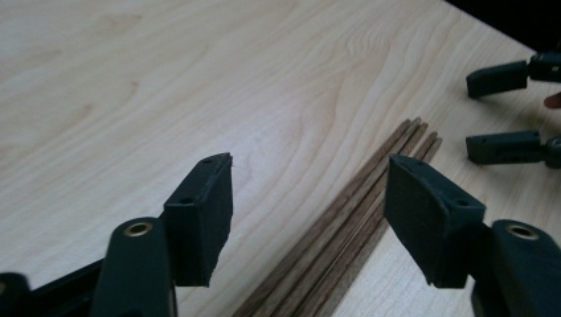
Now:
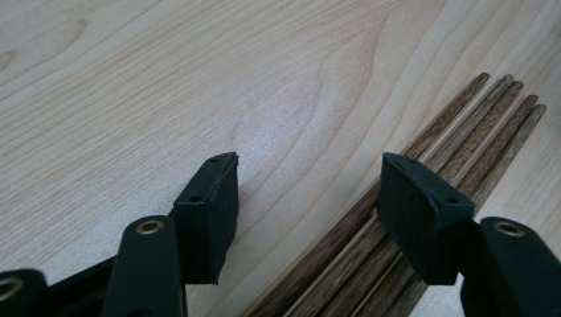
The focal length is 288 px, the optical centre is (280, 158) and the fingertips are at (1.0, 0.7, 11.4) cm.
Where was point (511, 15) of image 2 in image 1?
[421, 79]
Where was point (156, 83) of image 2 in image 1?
[192, 126]
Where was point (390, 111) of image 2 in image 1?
[348, 143]
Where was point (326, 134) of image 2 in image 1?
[307, 158]
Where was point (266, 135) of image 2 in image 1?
[270, 159]
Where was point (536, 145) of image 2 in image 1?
[437, 163]
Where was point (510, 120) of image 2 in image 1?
[421, 147]
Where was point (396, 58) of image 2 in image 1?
[350, 108]
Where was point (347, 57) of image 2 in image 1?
[318, 108]
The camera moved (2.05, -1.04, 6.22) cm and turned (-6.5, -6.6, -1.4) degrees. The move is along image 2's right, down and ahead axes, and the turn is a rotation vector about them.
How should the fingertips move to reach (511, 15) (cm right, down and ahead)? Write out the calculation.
In image 1: (421, 79)
Lens distortion: small
Corrected for the turn = (421, 79) rotated by (6.5, 6.6, 1.4) degrees = (474, 40)
Shift in x = 474 - 511 = -37 px
Pixels from centre = 474 - 280 = 194 px
Depth = (focal length * move right - pixels from centre * move ahead) / shift = (288 * 2.05 - 194 * 6.22) / (-37) = (590.4 - 1206.68) / (-37) = -616.28 / (-37) = 16.7 cm
Right of the camera ~ 13.5 cm
Down from the camera ~ -8.4 cm
From the fingertips = (right, down, depth) - fingertips = (13.5, -8.4, 16.7) - (1.0, 0.7, 11.4) = (12.5, -9.1, 5.3) cm
Between the fingers? no
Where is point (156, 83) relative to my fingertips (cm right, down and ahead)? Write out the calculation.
In image 1: (192, 126)
Lens distortion: small
Corrected for the turn = (192, 126) rotated by (6.5, 6.6, 1.4) degrees = (227, 92)
Shift in x = 227 - 156 = 71 px
Pixels from centre = 227 - 280 = -53 px
Depth = (focal length * move right - pixels from centre * move ahead) / shift = (288 * 2.05 - (-53) * 6.22) / 71 = (590.4 - (-329.66)) / 71 = 920.06 / 71 = 13.0 cm
Right of the camera = (x - centre x) * depth / focal length = (156 - 280) * 13.0 / 288 = -5.6 cm
Down from the camera = (y - centre y) * depth / focal length = (83 - 158) * 13.0 / 288 = -3.4 cm
From the fingertips = (right, down, depth) - fingertips = (-5.6, -3.4, 13.0) - (1.0, 0.7, 11.4) = (-6.6, -4.1, 1.6) cm
Between the fingers? no
